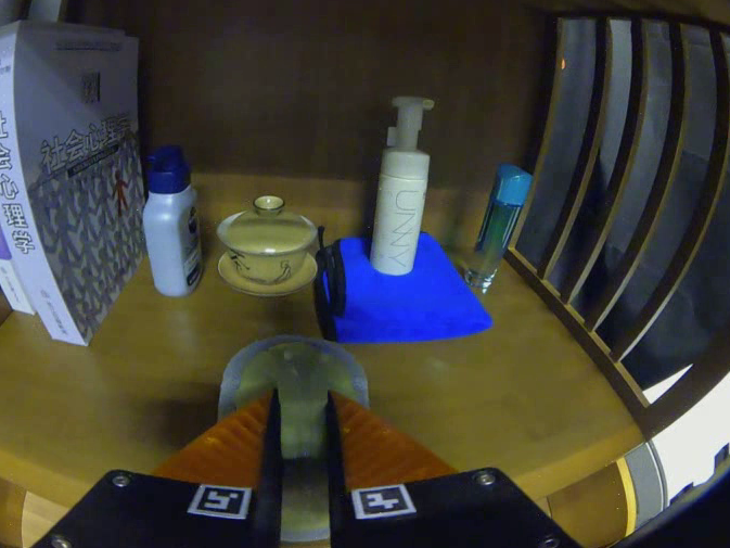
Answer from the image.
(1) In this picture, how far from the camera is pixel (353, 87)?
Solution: Roughly 30.3cm from the viewpoint.
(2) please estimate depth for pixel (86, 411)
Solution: Looks like 15.6cm.
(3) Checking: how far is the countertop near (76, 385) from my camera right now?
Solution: Somewhere near 16.8cm.
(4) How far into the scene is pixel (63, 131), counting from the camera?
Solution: Estimated at 14.0cm.
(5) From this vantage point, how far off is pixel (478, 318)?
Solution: Looks like 29.1cm.
